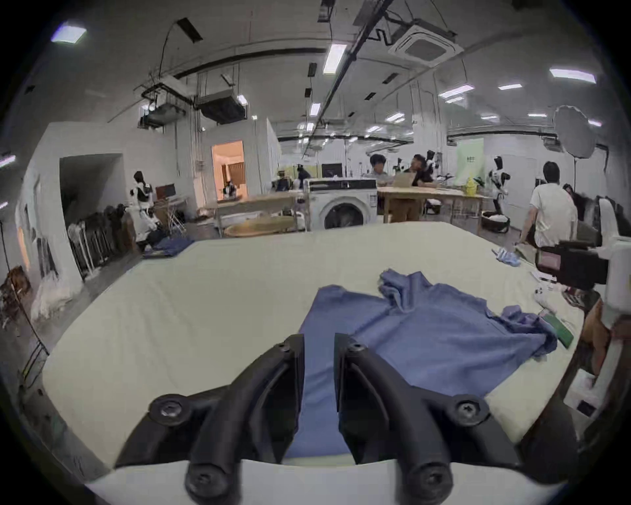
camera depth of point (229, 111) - 3954 mm
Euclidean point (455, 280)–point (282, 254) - 658 mm
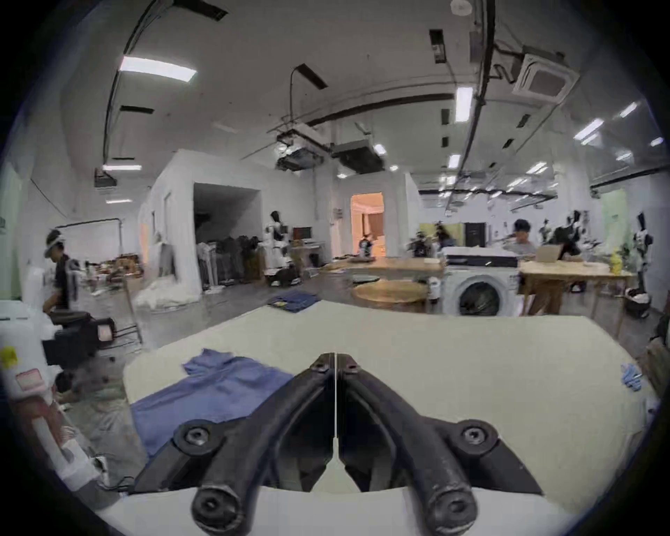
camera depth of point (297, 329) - 858 mm
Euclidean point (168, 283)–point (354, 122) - 7096 mm
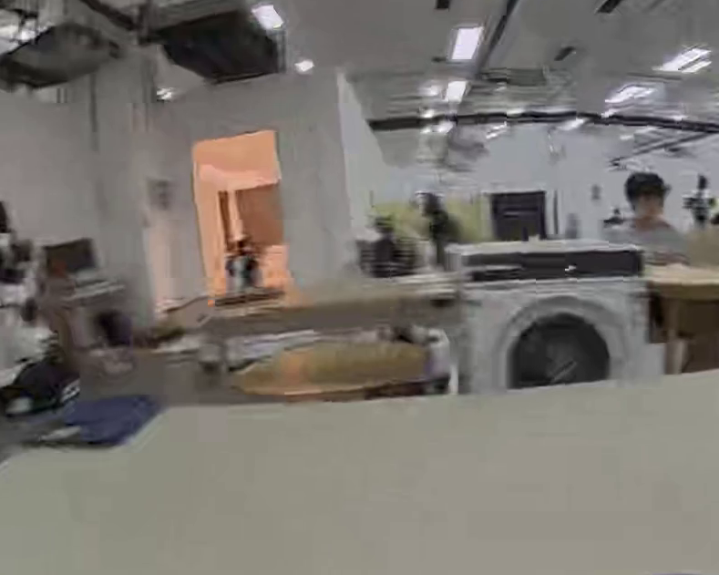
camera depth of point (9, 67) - 4606 mm
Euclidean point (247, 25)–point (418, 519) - 5577 mm
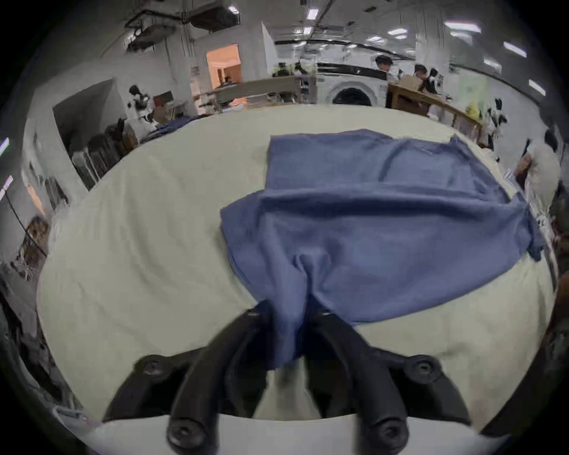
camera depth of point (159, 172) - 287 mm
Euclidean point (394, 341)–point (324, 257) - 97 mm
